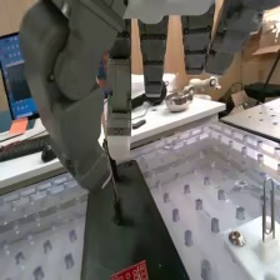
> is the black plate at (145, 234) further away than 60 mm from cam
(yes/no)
Yes
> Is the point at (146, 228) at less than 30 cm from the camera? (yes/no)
Yes
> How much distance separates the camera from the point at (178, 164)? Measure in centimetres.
The point at (178, 164) lies at roughly 23.6 cm from the camera.
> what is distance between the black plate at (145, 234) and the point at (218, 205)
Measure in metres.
As the crow flies, the black plate at (145, 234) to the point at (218, 205) is 0.072 m.
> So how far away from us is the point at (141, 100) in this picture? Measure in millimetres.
From the lens, the point at (141, 100) is about 902 mm away.
